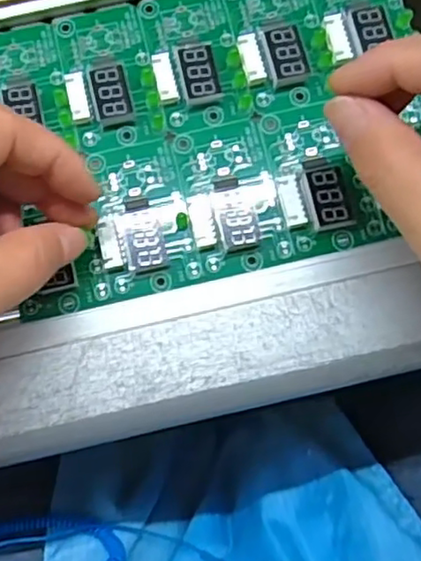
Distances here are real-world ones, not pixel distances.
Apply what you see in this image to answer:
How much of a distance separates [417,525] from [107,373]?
255mm

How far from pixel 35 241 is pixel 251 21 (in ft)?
0.46

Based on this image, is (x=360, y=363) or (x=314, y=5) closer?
(x=360, y=363)

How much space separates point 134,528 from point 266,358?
235 millimetres

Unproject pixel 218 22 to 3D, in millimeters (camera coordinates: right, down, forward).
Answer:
(3, -110, 266)

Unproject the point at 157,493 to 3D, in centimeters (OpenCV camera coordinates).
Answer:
(-3.7, 14.8, 44.8)

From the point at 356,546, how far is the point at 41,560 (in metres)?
0.19

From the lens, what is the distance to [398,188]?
0.19 meters

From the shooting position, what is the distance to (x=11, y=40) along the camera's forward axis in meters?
0.26

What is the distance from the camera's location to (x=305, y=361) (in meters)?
0.23

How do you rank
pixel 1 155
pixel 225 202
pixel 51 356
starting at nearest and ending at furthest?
1. pixel 1 155
2. pixel 51 356
3. pixel 225 202

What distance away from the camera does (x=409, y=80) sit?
0.19m

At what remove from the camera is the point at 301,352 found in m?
0.23

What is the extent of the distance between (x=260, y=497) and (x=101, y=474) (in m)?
0.11

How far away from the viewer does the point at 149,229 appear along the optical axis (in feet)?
0.82

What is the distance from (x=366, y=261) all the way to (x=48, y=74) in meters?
0.15

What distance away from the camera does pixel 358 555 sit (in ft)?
1.22

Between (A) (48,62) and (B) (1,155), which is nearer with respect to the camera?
(B) (1,155)

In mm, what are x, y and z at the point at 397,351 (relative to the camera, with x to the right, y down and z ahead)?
(68, 26, 238)

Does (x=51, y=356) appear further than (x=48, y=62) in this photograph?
No

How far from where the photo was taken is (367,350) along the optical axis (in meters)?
0.24

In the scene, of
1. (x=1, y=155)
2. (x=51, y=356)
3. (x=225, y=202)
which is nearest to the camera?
(x=1, y=155)

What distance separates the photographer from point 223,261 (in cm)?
24.9
